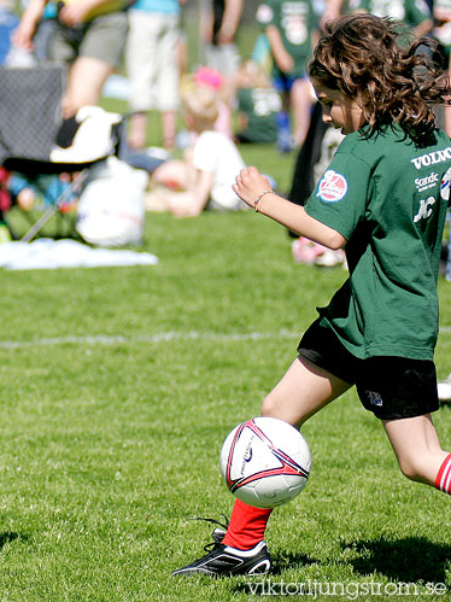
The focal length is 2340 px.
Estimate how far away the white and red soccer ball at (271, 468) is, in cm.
684.0
